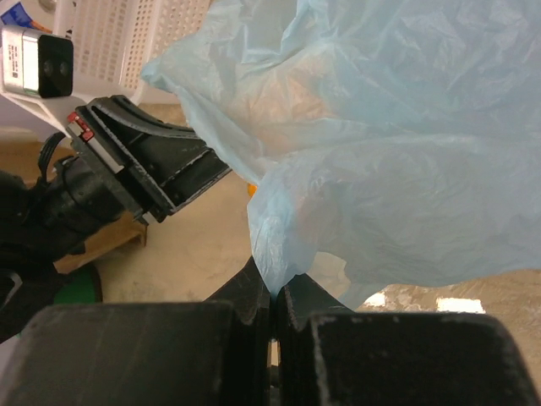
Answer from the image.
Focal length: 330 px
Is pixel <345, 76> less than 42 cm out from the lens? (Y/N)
Y

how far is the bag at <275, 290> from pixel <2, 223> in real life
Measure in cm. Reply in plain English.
The 3D distance between pixel <2, 223> and the bag at <275, 290> comes to 24.5 cm.

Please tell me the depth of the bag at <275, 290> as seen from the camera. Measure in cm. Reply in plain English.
The distance between the lens and the bag at <275, 290> is 9.1 cm.

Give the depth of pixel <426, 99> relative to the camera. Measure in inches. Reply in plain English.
In camera coordinates, pixel <426, 99> has a depth of 7.9 in.

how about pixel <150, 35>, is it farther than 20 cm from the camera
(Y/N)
Y

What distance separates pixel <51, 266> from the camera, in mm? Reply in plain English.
Along the camera's viewing axis, pixel <51, 266> is 288 mm out.

